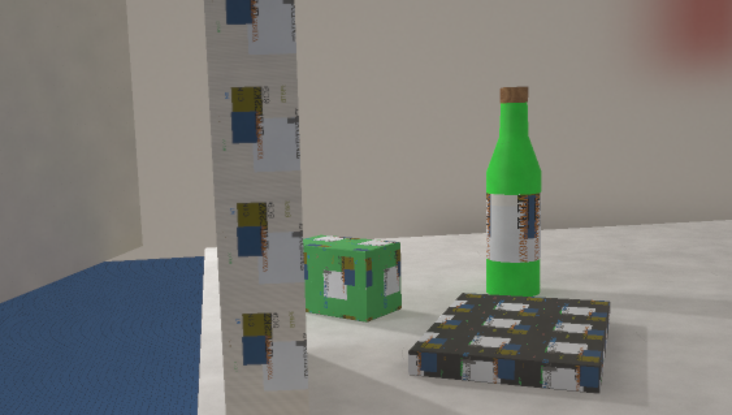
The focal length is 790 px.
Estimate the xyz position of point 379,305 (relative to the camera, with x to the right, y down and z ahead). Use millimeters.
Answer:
(13, 100, 812)

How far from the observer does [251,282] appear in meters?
0.495

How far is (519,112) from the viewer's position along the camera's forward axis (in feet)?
2.893

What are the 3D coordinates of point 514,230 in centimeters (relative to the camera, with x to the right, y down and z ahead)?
(16.2, 2.6, 88.2)

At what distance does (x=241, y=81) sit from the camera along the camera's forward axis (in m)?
0.480

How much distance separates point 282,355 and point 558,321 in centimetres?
30.5

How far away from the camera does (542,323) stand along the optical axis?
707mm

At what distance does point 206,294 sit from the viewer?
933 mm

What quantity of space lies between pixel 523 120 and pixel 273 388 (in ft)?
1.614

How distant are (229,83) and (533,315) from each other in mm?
389

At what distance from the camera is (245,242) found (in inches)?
19.36

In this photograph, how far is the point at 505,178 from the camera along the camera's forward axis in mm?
879

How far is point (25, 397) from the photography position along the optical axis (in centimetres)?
256.5

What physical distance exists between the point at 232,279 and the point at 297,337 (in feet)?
0.185

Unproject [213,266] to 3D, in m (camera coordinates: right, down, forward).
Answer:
(-0.217, 0.083, 1.111)

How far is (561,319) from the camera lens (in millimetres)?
719

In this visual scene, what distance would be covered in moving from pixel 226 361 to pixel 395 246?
359mm

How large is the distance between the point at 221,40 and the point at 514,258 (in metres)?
0.505
